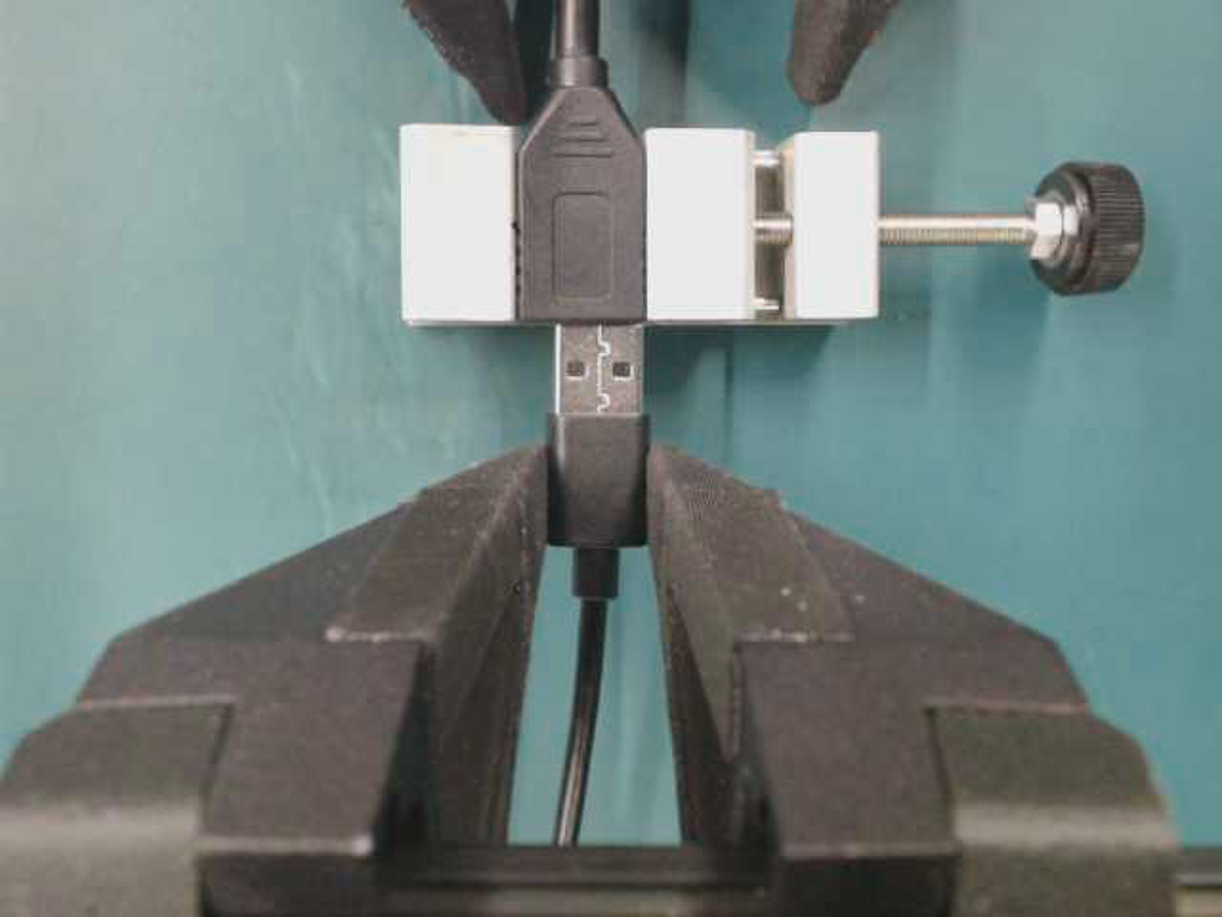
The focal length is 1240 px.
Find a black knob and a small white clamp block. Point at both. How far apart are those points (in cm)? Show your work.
Black knob: pixel (1096, 256), depth ≈ 16.4 cm
Small white clamp block: pixel (461, 172), depth ≈ 14.7 cm
Gap across the image ≈ 8.2 cm
Depth gap = 16.4 - 14.7 = 1.7 cm
Distance = √(gap across the image² + depth gap²) = √(8.2² + 1.7²) = 8.4 cm
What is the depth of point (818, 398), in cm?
18.3
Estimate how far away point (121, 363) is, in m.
0.168
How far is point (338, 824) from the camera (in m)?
0.066
